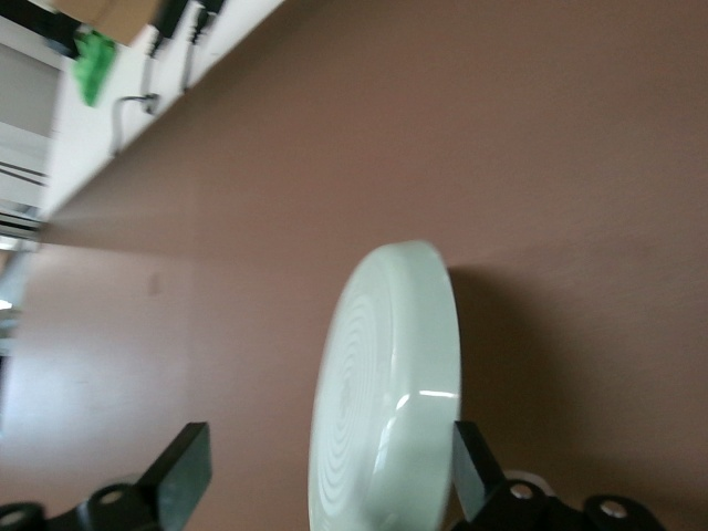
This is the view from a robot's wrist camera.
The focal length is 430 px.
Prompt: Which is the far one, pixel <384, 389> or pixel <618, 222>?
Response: Pixel <618, 222>.

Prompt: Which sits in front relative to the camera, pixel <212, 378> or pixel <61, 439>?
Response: Pixel <212, 378>.

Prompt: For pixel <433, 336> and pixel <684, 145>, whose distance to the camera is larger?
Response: Pixel <684, 145>.

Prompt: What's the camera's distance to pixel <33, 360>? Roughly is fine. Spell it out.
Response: Eighty-seven centimetres.

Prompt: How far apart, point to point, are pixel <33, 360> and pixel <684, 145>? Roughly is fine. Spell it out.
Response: One hundred eight centimetres.

